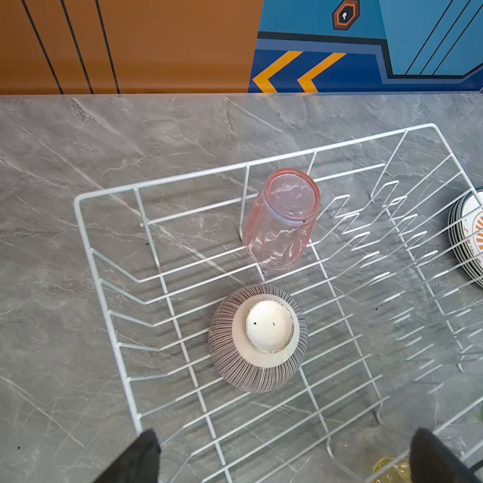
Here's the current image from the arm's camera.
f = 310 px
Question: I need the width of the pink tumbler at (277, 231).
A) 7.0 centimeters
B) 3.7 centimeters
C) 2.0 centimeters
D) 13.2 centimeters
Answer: A

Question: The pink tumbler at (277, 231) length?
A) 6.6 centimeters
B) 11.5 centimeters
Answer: B

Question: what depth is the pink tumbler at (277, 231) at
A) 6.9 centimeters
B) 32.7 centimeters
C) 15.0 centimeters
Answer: B

